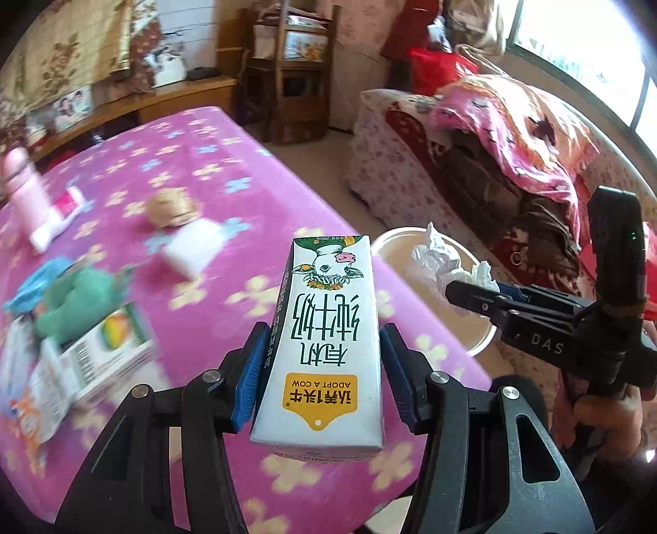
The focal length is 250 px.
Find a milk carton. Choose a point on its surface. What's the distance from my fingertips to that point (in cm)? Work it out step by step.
Where the fingertips would meet: pixel (324, 334), depth: about 13.1 cm
Milk carton: pixel (318, 405), depth: about 8.1 cm
Ahead = object depth - fingertip depth = 8.1 - 13.1 = -5.0 cm
Right of the fingertips: about -0.2 cm
Down from the fingertips: about 1.4 cm
Total distance = sqrt(ahead^2 + right^2 + down^2) = sqrt((-5.0)^2 + (-0.2)^2 + 1.4^2) = 5.2 cm
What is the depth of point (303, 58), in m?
1.052
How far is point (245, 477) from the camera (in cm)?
13.3
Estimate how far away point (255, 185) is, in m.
0.341
